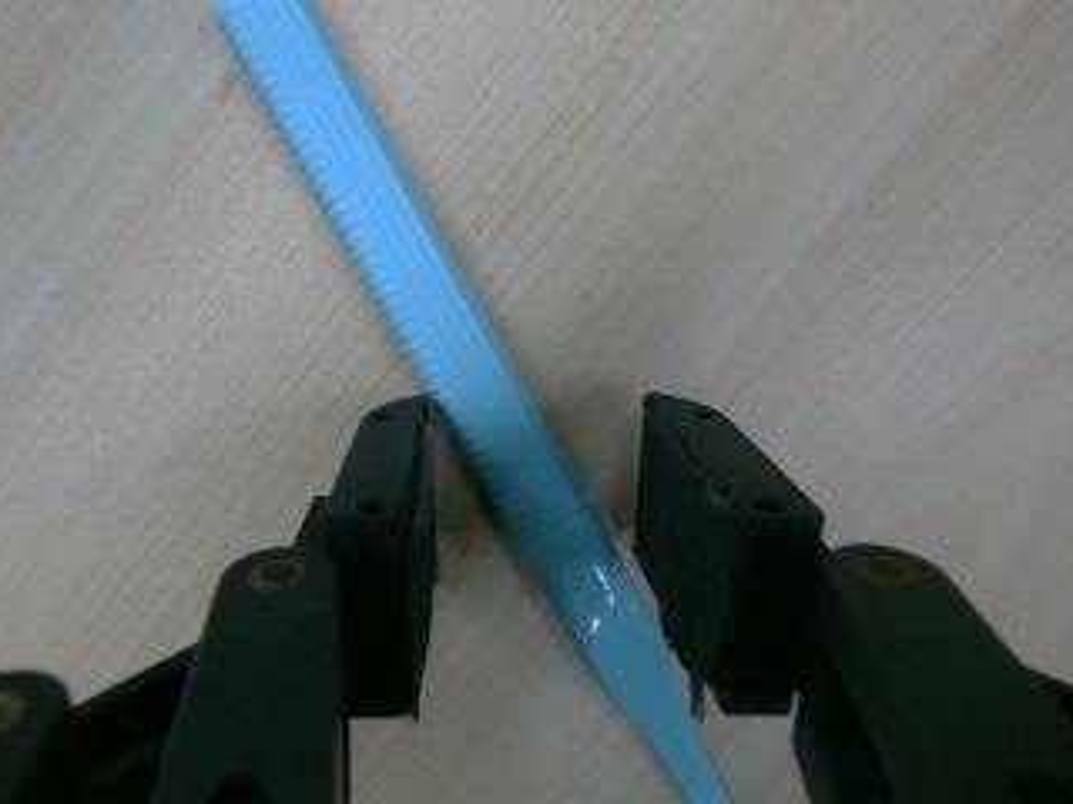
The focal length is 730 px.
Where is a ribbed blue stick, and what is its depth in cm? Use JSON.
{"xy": [565, 527], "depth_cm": 10.4}
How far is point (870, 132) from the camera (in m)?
0.107
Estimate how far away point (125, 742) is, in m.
0.061
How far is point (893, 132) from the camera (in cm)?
10.7
